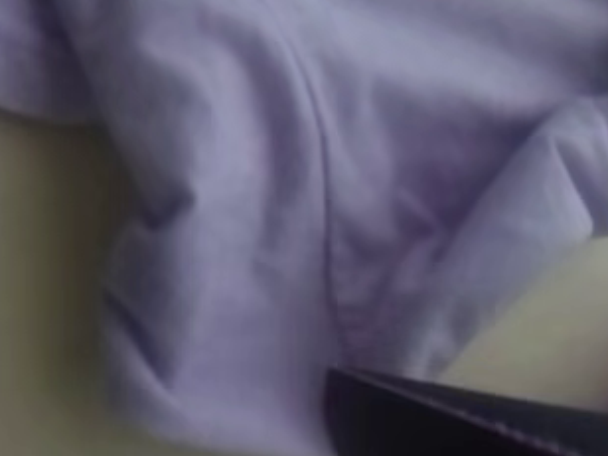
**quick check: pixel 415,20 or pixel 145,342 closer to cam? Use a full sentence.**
In the comparison between pixel 415,20 and pixel 145,342, the closer to the camera is pixel 145,342.

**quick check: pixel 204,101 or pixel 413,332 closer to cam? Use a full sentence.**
In the comparison between pixel 204,101 and pixel 413,332, the closer to the camera is pixel 204,101.

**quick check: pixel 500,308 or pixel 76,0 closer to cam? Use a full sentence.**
In the comparison between pixel 500,308 and pixel 76,0, the closer to the camera is pixel 76,0.

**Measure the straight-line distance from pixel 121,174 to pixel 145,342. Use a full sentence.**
From pixel 121,174 to pixel 145,342 it is 1.8 inches.

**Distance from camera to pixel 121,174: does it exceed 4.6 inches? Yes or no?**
Yes

